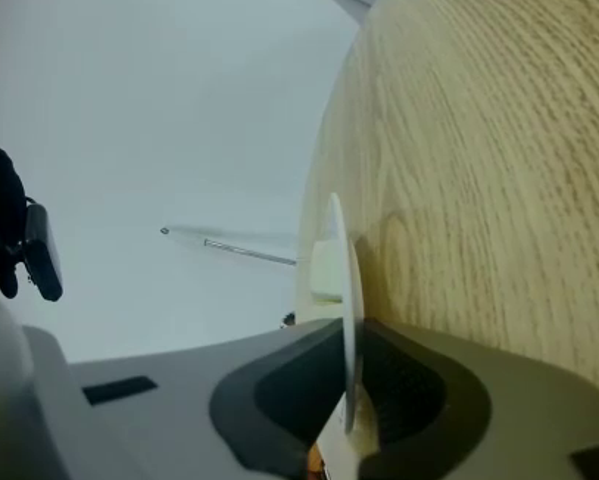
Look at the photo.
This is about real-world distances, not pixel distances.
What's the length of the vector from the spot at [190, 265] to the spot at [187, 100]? distance from the spot at [190, 265] to the spot at [187, 100] is roughly 60.4 cm
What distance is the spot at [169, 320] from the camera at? From the lens, the spot at [169, 320] is about 100.2 cm away.
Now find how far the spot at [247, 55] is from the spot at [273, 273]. Between the spot at [273, 273] and the spot at [247, 55], the distance is 81.5 cm.
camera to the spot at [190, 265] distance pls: From where the picture was taken, the spot at [190, 265] is about 90.7 cm away.
